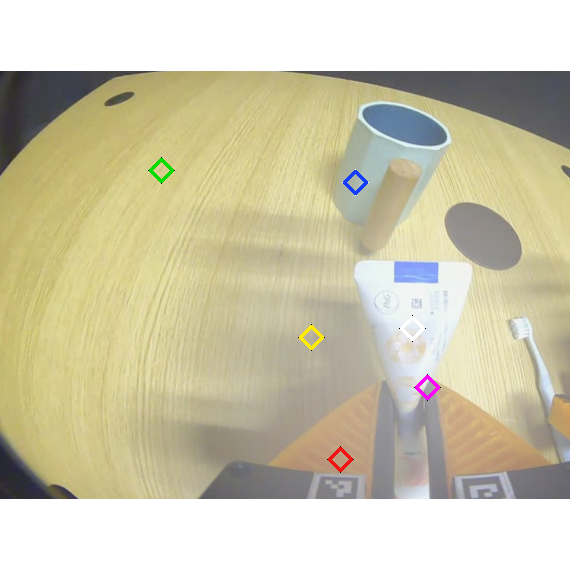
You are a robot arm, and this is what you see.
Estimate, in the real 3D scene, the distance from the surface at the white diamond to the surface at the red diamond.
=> Approximately 6.5 cm.
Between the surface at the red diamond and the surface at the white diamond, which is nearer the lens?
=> The surface at the red diamond.
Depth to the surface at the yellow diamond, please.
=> Approximately 22.6 cm.
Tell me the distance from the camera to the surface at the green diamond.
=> Approximately 31.7 cm.
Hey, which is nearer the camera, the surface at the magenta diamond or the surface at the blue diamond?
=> The surface at the magenta diamond.
